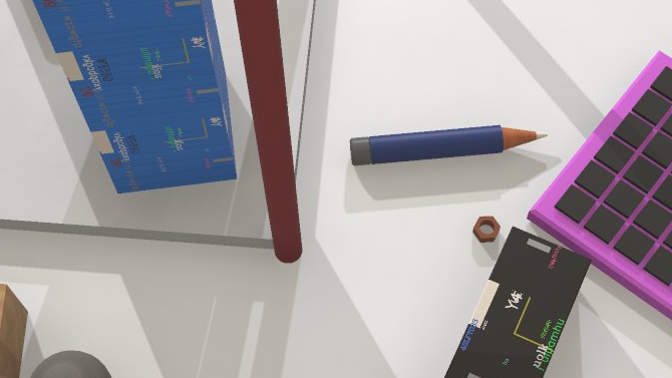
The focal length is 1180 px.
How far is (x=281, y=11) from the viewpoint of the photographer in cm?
69.0

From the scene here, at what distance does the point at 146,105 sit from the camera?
0.559 metres

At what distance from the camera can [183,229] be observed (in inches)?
24.95

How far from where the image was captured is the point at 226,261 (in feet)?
2.104

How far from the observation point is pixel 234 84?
670 millimetres

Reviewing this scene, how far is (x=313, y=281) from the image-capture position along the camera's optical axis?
636 mm

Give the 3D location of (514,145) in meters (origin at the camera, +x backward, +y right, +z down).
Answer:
(-0.659, 0.100, -0.024)

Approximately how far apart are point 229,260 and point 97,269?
72mm

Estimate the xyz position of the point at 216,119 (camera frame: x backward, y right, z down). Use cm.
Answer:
(-58.1, -5.9, -3.4)

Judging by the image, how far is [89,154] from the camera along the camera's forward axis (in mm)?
653

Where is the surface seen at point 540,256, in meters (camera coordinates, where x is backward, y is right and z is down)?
(-0.594, 0.103, 0.034)

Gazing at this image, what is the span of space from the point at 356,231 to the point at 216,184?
0.081m

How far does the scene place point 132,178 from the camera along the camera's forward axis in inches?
24.72

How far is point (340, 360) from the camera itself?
61.7 cm

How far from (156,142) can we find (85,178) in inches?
2.86
